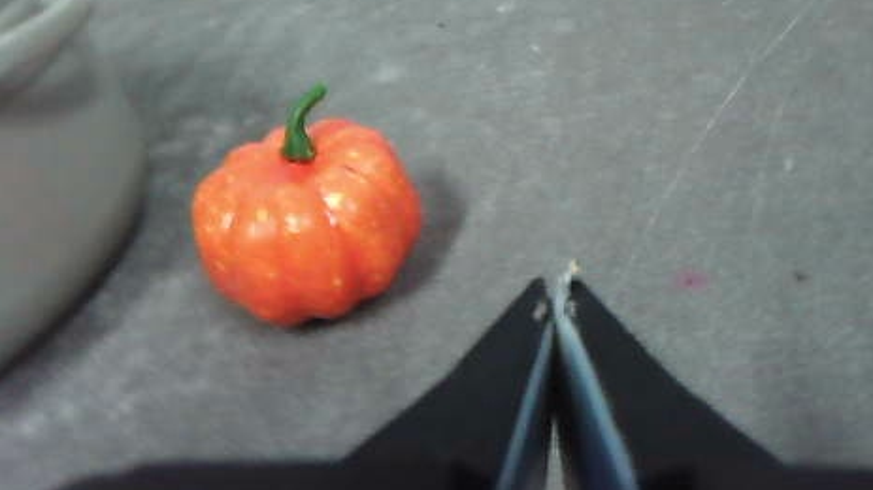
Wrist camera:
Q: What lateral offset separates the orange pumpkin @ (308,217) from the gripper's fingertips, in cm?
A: 8.4 centimetres left
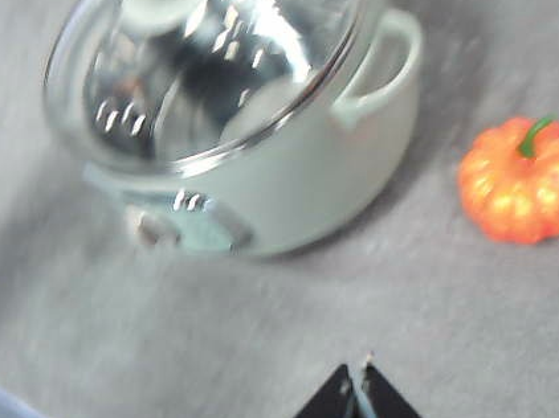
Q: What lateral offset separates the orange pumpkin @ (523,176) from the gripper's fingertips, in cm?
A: 10.3 centimetres right
